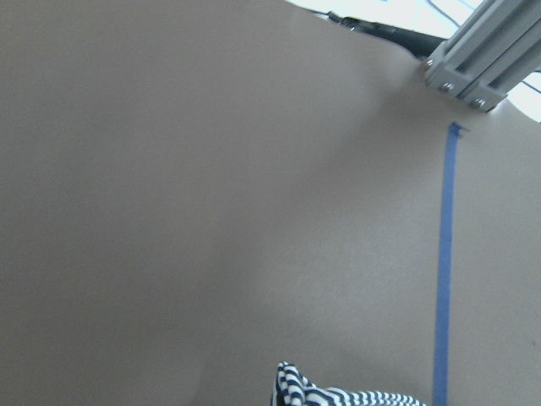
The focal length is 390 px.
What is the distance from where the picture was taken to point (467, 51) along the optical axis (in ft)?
0.987

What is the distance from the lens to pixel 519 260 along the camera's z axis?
296 mm

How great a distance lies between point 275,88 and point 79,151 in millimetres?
146

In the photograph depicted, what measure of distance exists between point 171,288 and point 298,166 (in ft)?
0.393

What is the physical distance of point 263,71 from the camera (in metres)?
0.304

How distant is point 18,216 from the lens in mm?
207

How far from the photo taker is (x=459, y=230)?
0.292 m

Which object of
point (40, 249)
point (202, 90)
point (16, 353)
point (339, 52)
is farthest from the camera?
point (339, 52)

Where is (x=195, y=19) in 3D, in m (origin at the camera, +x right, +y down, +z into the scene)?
(-0.059, -0.145, 0.307)

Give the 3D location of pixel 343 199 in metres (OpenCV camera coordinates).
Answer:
(0.051, -0.004, 0.274)

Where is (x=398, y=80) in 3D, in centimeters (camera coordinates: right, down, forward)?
(11.2, -11.0, 34.6)

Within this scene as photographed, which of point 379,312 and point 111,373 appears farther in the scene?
point 379,312

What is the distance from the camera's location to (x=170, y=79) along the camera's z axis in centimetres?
27.5

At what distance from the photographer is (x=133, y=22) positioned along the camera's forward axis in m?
0.288

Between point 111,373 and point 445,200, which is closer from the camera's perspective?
point 111,373

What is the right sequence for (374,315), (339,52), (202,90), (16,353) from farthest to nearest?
(339,52) > (202,90) > (374,315) > (16,353)

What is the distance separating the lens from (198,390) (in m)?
0.195

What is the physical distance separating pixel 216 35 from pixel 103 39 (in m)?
0.083

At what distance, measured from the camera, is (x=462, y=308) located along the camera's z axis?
26.2cm

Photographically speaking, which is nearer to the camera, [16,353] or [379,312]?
[16,353]

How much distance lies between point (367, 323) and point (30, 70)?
26.1 cm

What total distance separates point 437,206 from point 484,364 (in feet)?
0.365

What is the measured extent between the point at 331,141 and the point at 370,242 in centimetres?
8.1
